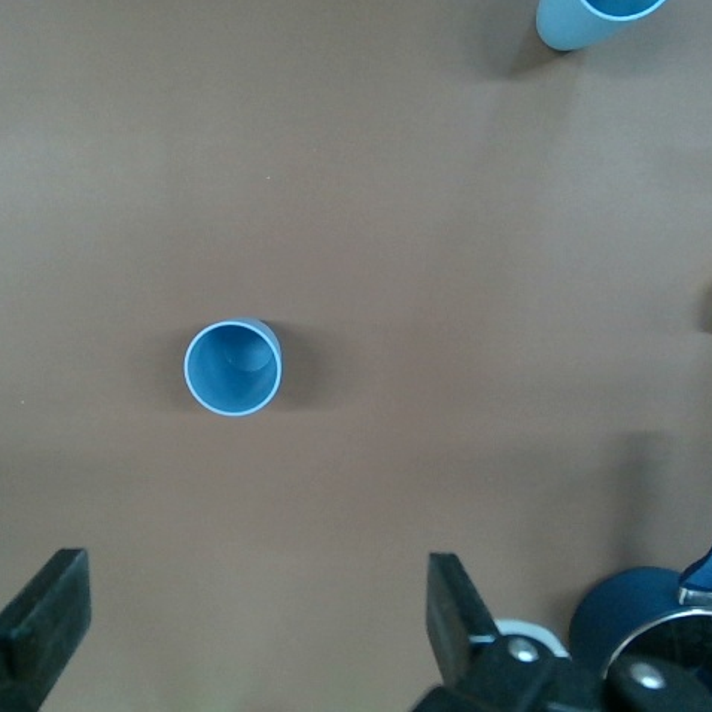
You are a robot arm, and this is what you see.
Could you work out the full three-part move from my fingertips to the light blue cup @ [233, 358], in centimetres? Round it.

5 cm left; 1 cm up; 41 cm forward.

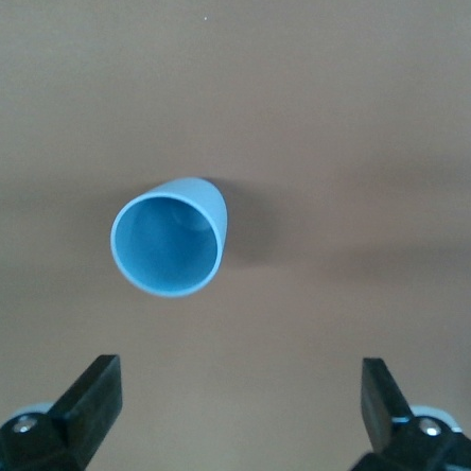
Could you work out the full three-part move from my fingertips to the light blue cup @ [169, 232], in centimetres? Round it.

8 cm left; 2 cm up; 22 cm forward.

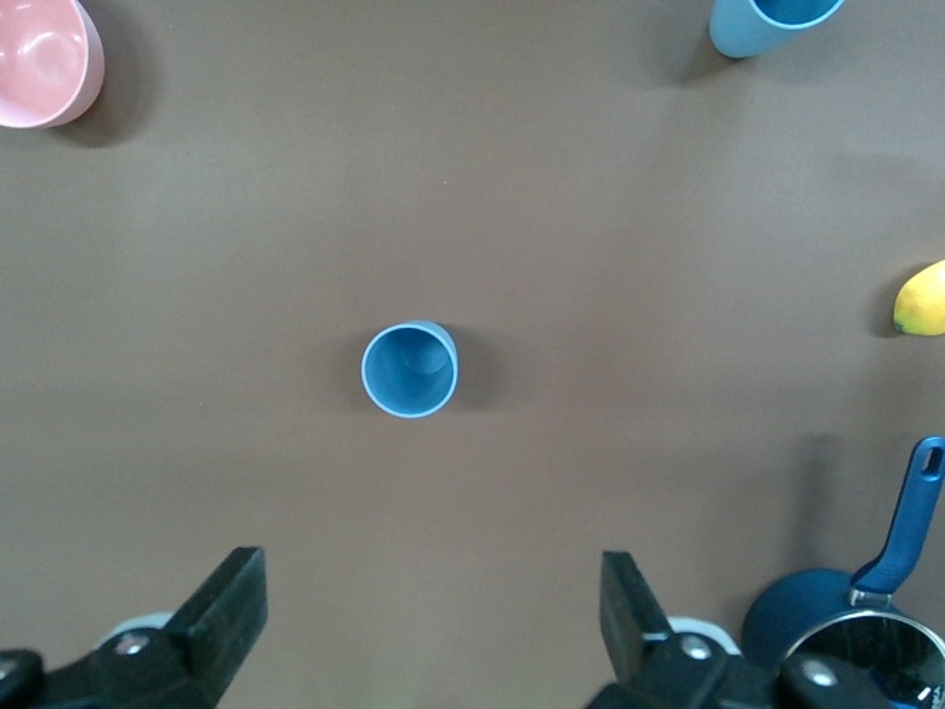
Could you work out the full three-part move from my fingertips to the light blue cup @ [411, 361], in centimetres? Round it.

5 cm left; 1 cm up; 41 cm forward.

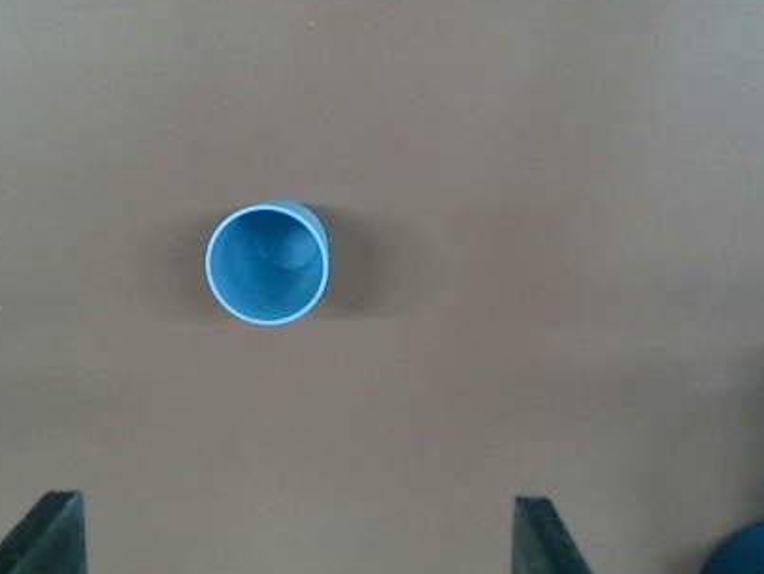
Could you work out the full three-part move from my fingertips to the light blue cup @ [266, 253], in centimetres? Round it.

5 cm left; 1 cm up; 41 cm forward.

